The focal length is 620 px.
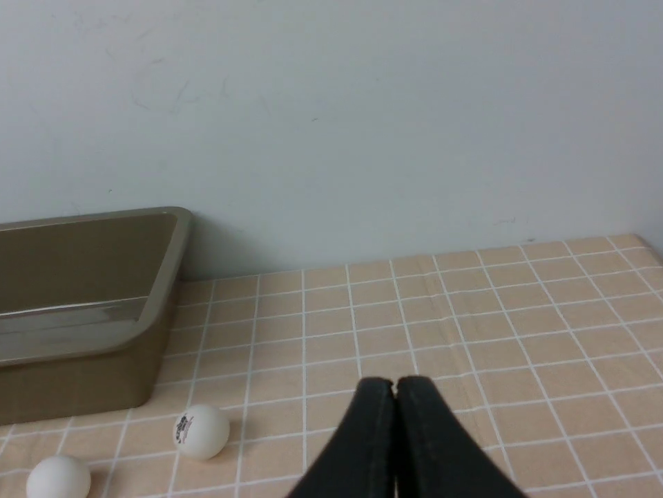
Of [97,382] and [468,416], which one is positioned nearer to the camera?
[468,416]

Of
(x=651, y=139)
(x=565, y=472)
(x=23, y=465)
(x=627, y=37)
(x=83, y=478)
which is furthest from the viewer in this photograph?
(x=651, y=139)

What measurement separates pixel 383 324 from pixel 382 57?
249mm

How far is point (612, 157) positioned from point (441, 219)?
0.186 m

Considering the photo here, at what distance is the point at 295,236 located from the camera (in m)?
0.681

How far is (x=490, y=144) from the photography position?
625 mm

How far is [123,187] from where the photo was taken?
2.148 ft

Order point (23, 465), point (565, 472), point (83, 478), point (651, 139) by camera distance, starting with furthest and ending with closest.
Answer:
1. point (651, 139)
2. point (23, 465)
3. point (83, 478)
4. point (565, 472)

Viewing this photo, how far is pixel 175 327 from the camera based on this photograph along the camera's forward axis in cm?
62.8

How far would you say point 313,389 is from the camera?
0.523 meters

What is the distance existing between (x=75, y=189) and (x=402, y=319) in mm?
355

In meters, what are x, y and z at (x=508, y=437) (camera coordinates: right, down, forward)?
(0.129, 0.137, 0.448)

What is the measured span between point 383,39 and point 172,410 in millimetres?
375

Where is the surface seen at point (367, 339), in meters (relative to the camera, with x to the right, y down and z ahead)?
(0.033, 0.083, 0.572)

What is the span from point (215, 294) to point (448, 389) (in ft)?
0.929

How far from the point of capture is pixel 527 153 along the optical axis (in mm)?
630

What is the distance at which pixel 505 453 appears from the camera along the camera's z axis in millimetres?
437

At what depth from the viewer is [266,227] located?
26.63 inches

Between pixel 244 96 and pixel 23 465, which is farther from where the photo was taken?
pixel 244 96

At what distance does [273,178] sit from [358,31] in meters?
0.168

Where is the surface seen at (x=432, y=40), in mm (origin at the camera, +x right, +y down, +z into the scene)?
(93, -191, 575)

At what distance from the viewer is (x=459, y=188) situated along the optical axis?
650 mm

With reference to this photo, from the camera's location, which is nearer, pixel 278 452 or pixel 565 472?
pixel 565 472
